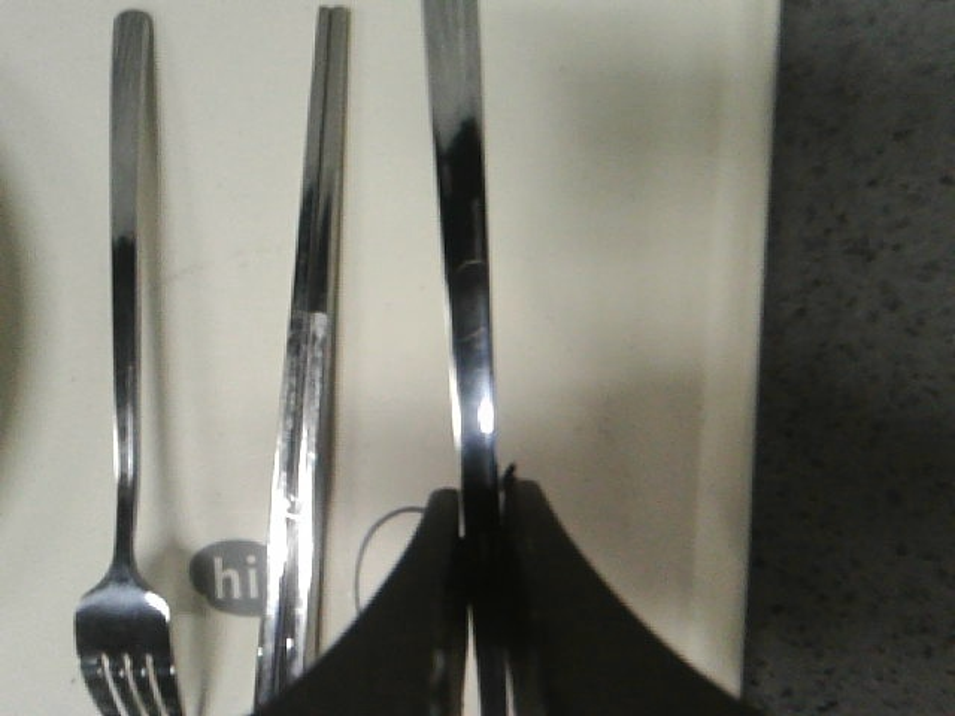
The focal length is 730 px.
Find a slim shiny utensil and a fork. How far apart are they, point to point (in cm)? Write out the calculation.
Slim shiny utensil: pixel (303, 448), depth: about 17.9 cm
Fork: pixel (124, 648), depth: about 17.2 cm
Gap in the image plane: about 6.0 cm
Depth gap = 17.9 - 17.2 = 0.7 cm
Distance = sqrt(gap in the image plane^2 + depth gap^2) = sqrt(6.0^2 + 0.7^2) = 6.0 cm
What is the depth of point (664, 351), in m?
0.170
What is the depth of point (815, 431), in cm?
16.7
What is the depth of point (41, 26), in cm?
19.1
